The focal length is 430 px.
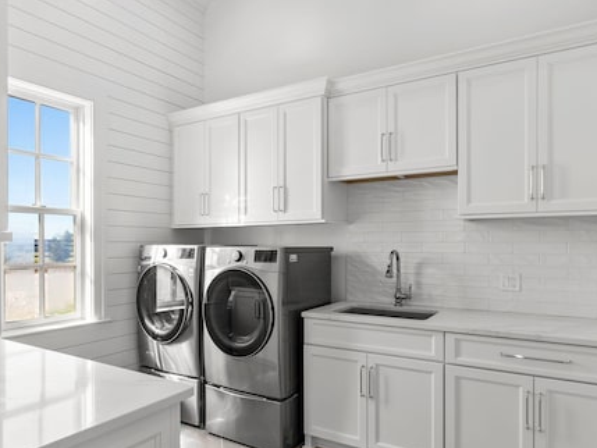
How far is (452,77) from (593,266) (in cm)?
135

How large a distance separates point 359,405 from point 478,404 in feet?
2.26

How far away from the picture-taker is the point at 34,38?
9.66ft

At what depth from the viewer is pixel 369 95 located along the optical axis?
2796mm

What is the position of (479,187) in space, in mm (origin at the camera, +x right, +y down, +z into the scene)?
(1026, -207, 2404)

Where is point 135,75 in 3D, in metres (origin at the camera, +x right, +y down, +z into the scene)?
(-1.28, -1.17, 3.57)

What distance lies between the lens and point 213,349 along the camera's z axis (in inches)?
118

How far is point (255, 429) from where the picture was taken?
2.76 meters

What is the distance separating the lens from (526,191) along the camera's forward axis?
226cm

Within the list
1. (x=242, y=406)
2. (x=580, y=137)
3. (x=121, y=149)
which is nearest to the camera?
(x=580, y=137)

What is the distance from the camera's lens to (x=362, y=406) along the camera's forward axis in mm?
2502

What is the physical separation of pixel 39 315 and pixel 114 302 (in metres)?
0.50

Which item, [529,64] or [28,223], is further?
[28,223]

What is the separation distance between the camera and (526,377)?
202cm

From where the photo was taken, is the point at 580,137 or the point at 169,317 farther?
the point at 169,317

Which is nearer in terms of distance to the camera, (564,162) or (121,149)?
(564,162)

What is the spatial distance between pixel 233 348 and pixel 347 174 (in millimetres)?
1386

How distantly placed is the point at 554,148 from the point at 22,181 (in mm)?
3236

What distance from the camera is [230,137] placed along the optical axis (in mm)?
3402

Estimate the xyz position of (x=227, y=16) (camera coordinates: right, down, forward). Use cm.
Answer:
(-63, -188, 406)

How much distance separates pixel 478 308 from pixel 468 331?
2.00ft

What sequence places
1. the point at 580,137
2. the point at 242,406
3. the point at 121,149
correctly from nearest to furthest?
the point at 580,137, the point at 242,406, the point at 121,149

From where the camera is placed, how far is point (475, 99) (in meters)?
2.42
